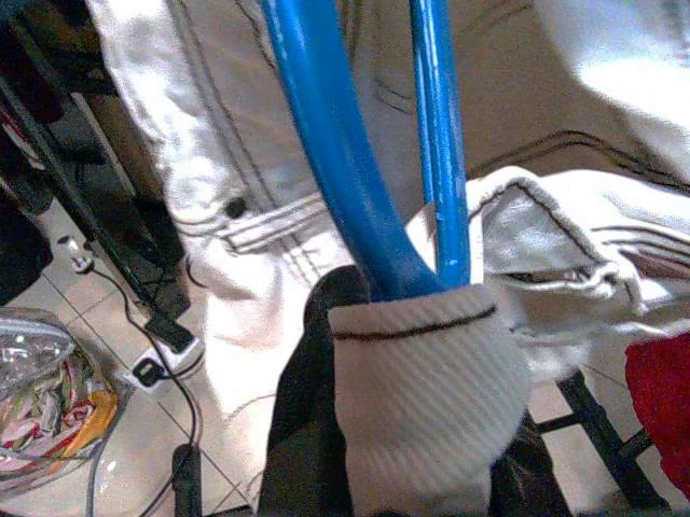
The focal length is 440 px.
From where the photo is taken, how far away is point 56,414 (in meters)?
0.743

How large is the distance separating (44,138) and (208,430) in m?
0.554

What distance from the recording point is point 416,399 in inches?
2.15

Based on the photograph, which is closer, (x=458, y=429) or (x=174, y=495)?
(x=458, y=429)

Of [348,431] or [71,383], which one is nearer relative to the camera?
[348,431]

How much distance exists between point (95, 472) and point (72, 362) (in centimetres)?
19.9

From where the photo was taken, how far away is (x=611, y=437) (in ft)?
2.295

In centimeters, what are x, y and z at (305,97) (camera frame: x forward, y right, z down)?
(5.5, -0.5, -2.0)

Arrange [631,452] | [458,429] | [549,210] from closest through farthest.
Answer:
[458,429], [549,210], [631,452]

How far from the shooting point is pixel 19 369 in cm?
74.4

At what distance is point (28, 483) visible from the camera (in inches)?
30.12

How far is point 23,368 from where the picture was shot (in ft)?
2.442

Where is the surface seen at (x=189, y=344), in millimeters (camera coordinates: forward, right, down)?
(901, -323, 177)

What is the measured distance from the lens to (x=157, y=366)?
0.855m

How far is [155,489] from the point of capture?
75.1 centimetres

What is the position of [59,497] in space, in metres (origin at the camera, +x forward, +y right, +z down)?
(0.758, -0.495, 0.412)

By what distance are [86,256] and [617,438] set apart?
118.9 centimetres

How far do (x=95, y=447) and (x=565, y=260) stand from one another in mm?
936

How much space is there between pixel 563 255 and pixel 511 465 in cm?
4.4

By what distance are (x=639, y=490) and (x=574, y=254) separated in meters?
0.758

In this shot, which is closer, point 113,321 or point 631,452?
point 631,452

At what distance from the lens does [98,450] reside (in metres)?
0.799

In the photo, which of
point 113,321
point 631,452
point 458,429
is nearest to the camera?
point 458,429
